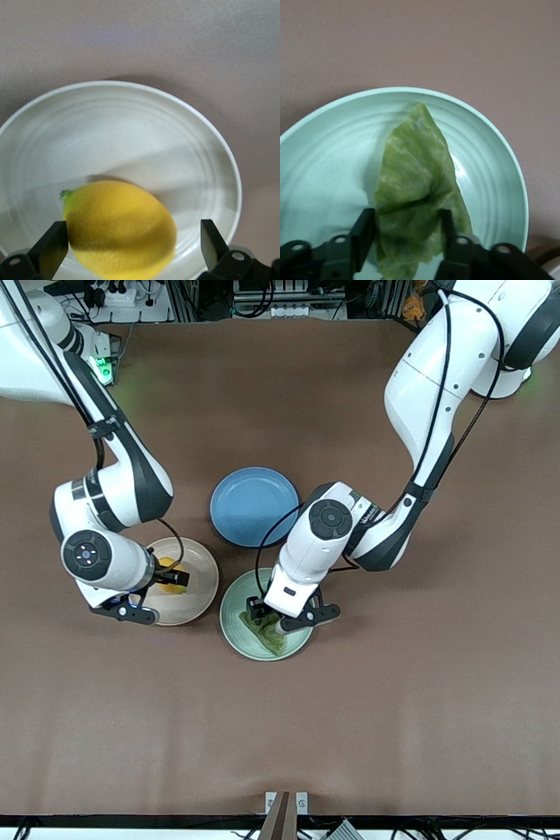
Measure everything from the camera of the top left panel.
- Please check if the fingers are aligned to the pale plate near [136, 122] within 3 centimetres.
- No.
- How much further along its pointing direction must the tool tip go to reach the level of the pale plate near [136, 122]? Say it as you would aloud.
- Two centimetres.
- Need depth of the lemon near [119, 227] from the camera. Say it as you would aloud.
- Fourteen centimetres.
